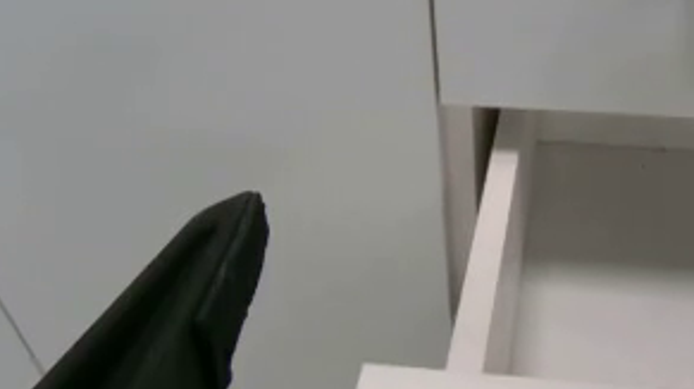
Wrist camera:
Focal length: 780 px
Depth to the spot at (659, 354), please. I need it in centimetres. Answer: 52.1 cm
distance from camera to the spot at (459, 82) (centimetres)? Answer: 47.6 cm
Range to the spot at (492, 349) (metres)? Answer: 0.421 m
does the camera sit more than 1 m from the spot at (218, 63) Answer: No
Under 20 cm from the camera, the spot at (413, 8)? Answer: No
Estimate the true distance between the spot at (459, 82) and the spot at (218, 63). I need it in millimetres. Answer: 149 mm
